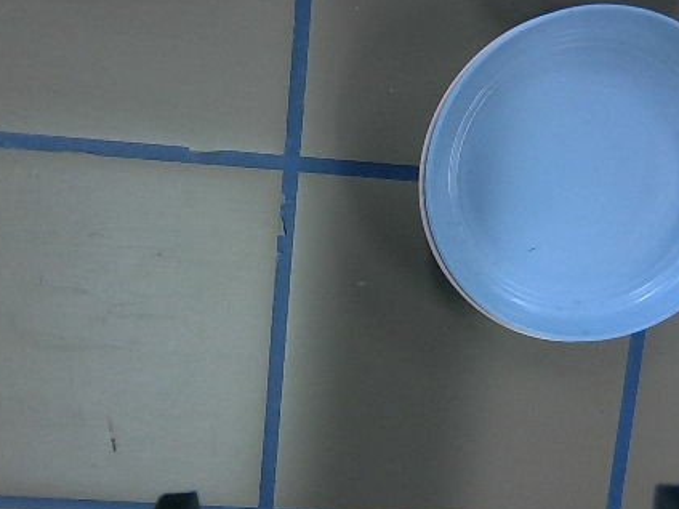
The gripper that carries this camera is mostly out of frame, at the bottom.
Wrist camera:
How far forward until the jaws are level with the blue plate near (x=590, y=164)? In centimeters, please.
around 33.2 cm
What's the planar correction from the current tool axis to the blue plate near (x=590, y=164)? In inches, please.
right by 5.2 in, up by 2.7 in
